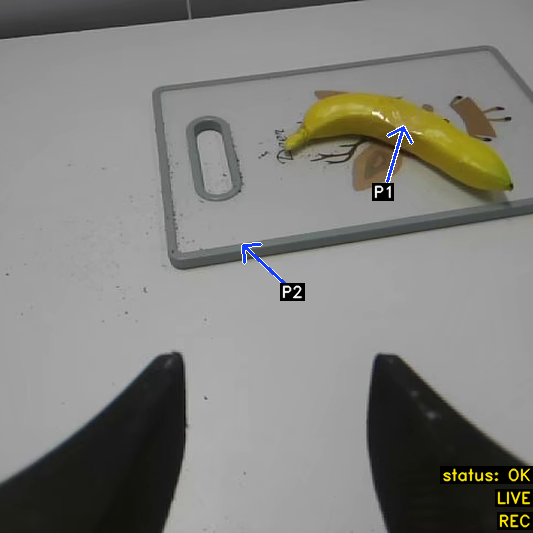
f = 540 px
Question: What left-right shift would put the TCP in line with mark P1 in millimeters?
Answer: Around 110mm to the right.

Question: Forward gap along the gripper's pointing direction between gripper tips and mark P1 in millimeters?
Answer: 365mm forward.

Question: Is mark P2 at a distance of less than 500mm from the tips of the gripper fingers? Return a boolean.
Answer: True

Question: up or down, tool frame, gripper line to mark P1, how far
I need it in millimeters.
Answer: Around 10mm up, I think.

